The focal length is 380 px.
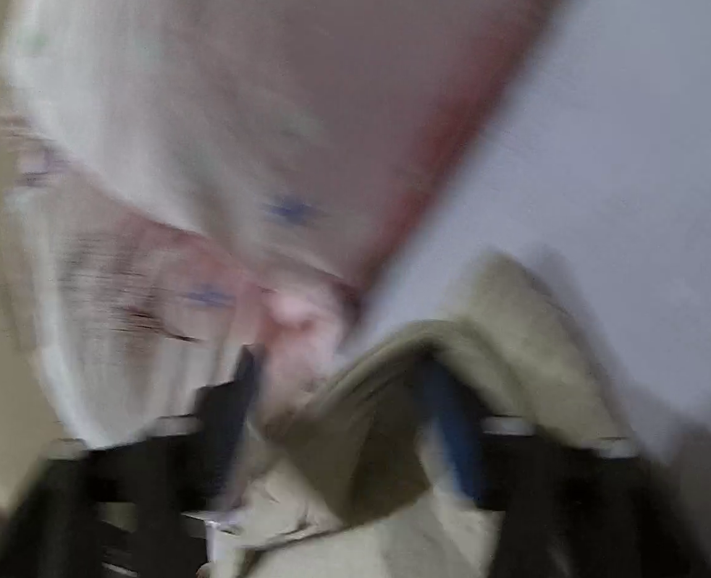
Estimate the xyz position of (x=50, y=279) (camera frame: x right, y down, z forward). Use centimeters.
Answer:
(-31.1, -0.4, 29.6)

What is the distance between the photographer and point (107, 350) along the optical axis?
31.5 centimetres

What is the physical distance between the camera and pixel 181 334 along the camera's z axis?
0.311m

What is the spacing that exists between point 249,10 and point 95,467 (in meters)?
0.180

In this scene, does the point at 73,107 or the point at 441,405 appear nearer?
the point at 441,405

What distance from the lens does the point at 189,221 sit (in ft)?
0.758

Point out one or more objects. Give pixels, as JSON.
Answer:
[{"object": "sweater", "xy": [468, 352]}]

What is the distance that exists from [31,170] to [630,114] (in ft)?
1.530

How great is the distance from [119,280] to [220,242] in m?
0.133

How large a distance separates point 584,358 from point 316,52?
0.560 feet

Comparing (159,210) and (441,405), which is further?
(159,210)

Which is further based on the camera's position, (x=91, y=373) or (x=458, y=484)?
(x=91, y=373)

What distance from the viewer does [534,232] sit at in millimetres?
159

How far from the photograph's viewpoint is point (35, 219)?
27.3 centimetres

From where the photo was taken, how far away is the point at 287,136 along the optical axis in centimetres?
18.4

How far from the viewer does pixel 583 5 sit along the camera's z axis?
0.132 meters

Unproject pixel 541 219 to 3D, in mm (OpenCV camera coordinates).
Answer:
(85, -30, 156)

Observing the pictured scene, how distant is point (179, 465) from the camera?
0.234 feet
